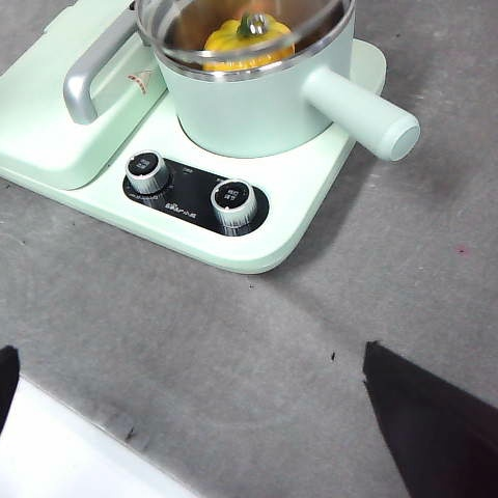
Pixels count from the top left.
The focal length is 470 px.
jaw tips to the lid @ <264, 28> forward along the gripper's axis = 31.5 cm
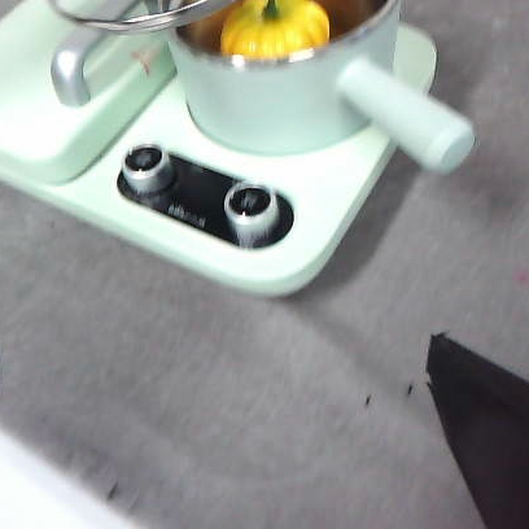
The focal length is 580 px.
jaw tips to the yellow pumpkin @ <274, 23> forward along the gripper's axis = 32.4 cm
